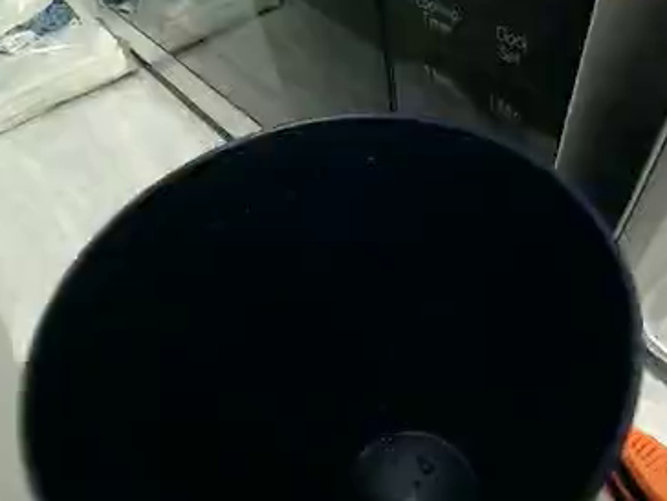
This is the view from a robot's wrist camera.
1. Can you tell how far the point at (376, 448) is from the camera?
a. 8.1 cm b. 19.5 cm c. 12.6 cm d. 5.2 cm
b.
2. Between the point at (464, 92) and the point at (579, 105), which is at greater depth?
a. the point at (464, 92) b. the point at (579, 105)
a.
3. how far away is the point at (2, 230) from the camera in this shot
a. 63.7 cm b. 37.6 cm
b.
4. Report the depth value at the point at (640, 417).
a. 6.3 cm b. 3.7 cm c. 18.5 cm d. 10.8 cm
c.
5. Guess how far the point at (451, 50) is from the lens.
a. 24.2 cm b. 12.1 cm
b.
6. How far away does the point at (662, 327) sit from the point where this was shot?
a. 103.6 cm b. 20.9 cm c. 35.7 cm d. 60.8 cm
b.
